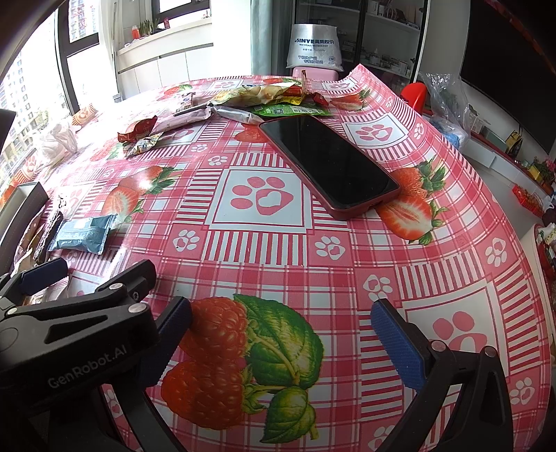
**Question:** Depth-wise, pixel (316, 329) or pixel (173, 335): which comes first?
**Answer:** Pixel (173, 335).

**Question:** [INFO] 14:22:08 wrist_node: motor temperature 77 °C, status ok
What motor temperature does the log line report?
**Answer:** 77 °C

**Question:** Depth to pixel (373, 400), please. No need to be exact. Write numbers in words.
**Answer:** Seventy-eight millimetres.

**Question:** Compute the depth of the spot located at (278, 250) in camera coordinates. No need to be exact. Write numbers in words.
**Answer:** One hundred thirty-one millimetres.

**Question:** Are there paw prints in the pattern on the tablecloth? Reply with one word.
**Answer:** Yes

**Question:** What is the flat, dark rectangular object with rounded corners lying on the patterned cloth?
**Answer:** A smartphone

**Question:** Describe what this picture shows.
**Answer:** A black gripper is held over a table with a patterned red and white cloth, with a phone, snack packets and other small items on it and a window behind.

